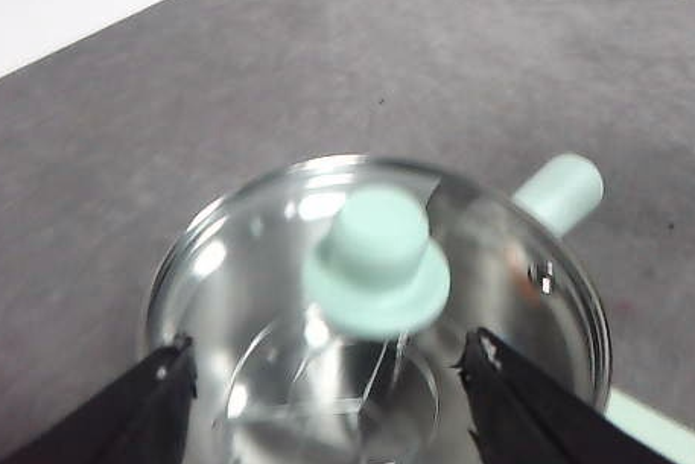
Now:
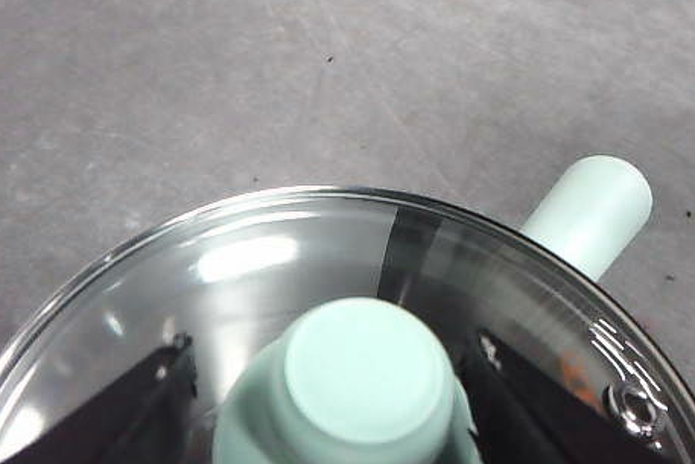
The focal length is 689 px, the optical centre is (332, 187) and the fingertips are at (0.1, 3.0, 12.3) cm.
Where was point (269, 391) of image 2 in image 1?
[332, 235]
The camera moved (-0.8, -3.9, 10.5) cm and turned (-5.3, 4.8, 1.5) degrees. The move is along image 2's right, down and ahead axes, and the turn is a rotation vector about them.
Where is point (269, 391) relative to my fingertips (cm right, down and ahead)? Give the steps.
In image 1: (332, 235)
Lens distortion: small
Without the rotation = (332, 235) rotated by (5.3, -4.8, -1.5) degrees = (275, 172)
Parallax in y = 172 − 391 = -219 px
Pixels from centre = 172 − 187 = -15 px
Depth = (focal length × move down − pixels from centre × move ahead) / parallax = (689 × (-3.9) − (-15) × 10.5) / (-219) = (-2687.1 − (-157.5)) / (-219) = -2529.6 / (-219) = 11.6 cm
Right of the camera = (x − centre x) × depth / focal length = (269 − 332) × 11.6 / 689 = -1.1 cm
Down from the camera = (y − centre y) × depth / focal length = (391 − 187) × 11.6 / 689 = 3.4 cm
Offset = (right, down, depth) − fingertips = (-1.1, 3.4, 11.6) − (0.1, 3.0, 12.3) = (-1.2, 0.4, -0.7) cm
Between the fingers? yes
